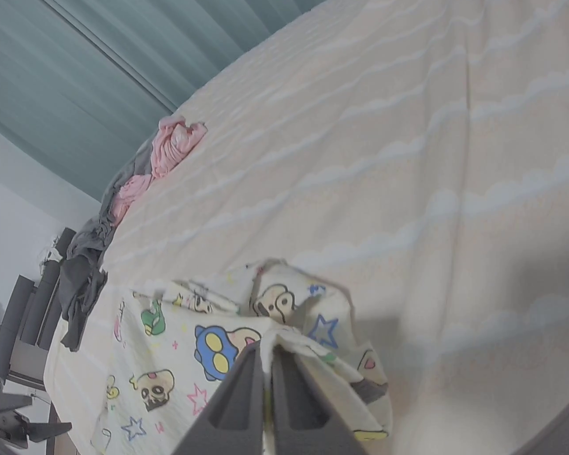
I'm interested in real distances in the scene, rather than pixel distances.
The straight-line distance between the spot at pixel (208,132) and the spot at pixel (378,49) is 42.1 centimeters.
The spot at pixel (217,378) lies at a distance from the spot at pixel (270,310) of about 5.8 centimeters.
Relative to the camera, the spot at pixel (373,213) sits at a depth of 16.8 centimeters.
